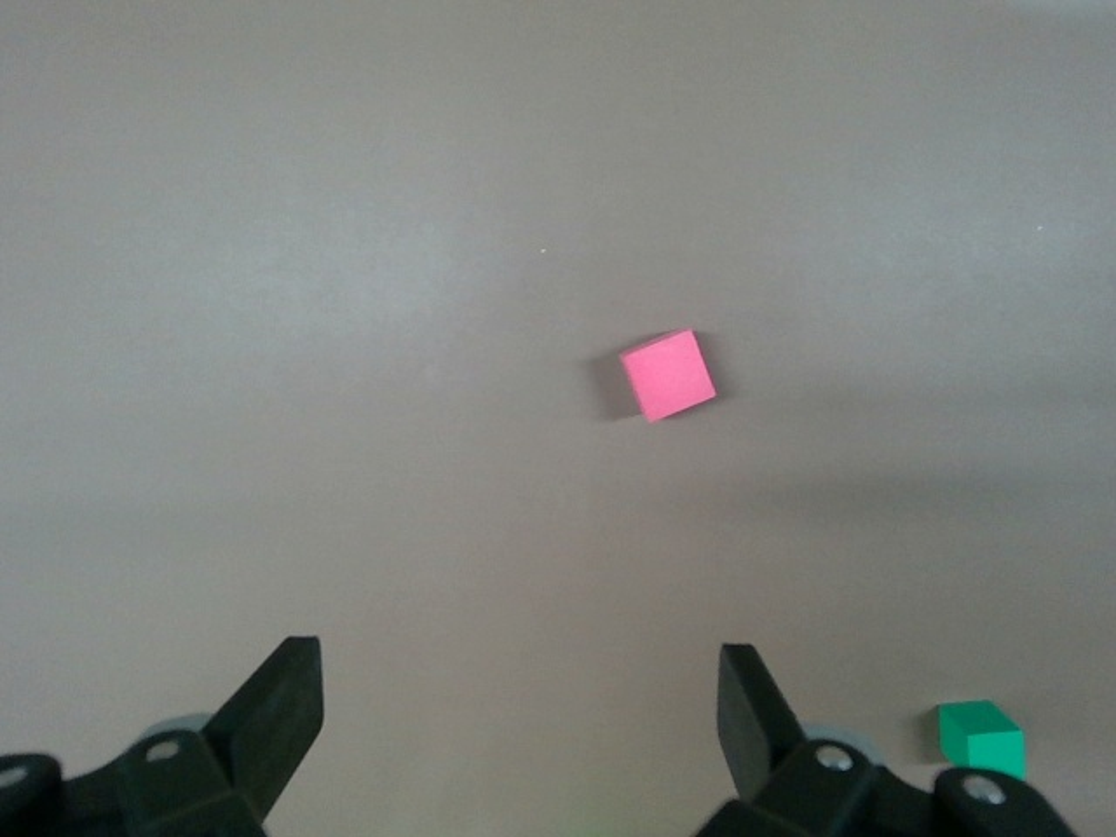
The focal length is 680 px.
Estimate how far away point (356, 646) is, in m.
0.66
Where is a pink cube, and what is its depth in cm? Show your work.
Pixel: (668, 374)
Edge pixels: (633, 389), (704, 361)
Span in pixels = √((704 - 633)² + (389 - 361)²) = 76 px
True span ≈ 6.2 cm
Distance from the camera = focal length × true span / span in pixels = 680 × 6.2 / 76 = 55.5 cm
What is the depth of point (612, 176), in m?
0.59
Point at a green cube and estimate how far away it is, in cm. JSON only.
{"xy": [979, 736], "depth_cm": 60.5}
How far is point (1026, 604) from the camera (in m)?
0.63
